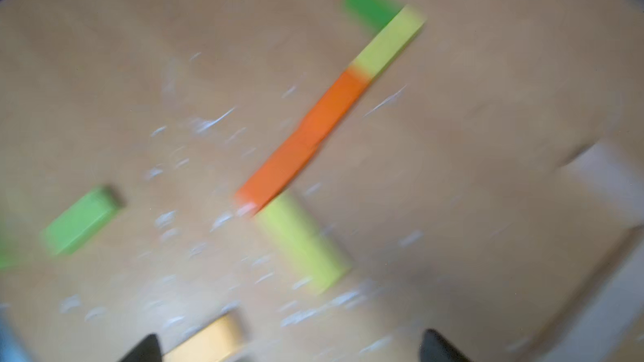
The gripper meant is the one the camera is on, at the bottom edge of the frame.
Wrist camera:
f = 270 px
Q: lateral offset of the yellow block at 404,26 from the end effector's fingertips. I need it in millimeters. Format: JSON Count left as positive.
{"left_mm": -128}
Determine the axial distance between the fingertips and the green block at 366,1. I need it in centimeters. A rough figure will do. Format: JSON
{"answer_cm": 31}
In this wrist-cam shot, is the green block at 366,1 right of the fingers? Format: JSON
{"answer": true}
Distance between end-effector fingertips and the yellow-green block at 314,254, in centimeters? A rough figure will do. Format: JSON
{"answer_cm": 17}
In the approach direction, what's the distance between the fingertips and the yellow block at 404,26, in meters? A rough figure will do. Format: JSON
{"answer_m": 0.28}
